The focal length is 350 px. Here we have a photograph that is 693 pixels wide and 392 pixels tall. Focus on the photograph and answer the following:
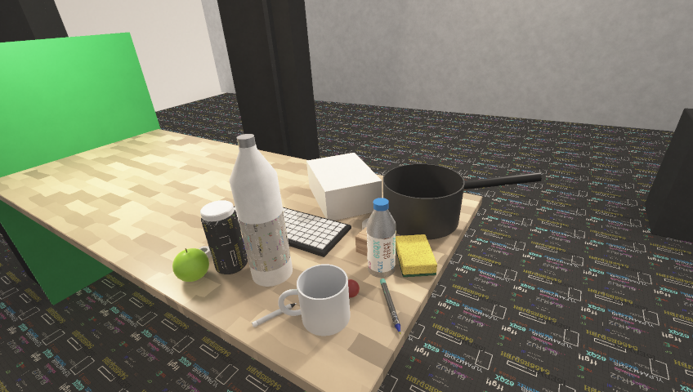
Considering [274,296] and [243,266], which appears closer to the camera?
[274,296]

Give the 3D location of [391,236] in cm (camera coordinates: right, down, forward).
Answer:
(8.8, 8.0, 68.1)

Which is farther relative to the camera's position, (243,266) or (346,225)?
(346,225)

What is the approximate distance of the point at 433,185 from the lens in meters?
0.963

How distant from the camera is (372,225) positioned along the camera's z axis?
2.219 ft

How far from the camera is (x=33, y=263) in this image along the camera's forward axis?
147.5 cm

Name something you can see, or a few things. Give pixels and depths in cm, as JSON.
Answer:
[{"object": "box", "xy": [343, 185], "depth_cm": 90.4}, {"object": "sponge", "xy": [415, 256], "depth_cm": 73.4}, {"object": "pen", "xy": [270, 315], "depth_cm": 63.8}, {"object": "bottle", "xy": [381, 240], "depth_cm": 67.9}]

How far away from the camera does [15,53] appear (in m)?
1.289

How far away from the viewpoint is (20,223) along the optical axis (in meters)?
1.411

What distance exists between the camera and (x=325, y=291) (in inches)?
26.31

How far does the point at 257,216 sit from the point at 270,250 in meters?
0.082

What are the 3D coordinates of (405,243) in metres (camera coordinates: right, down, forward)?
(0.133, 0.107, 0.774)

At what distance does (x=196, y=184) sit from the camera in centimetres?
117.6

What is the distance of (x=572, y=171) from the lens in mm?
2483

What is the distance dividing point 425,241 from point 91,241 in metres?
0.855

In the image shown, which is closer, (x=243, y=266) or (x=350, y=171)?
(x=243, y=266)

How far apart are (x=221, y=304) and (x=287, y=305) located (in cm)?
13.7

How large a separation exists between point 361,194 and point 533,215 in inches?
59.95
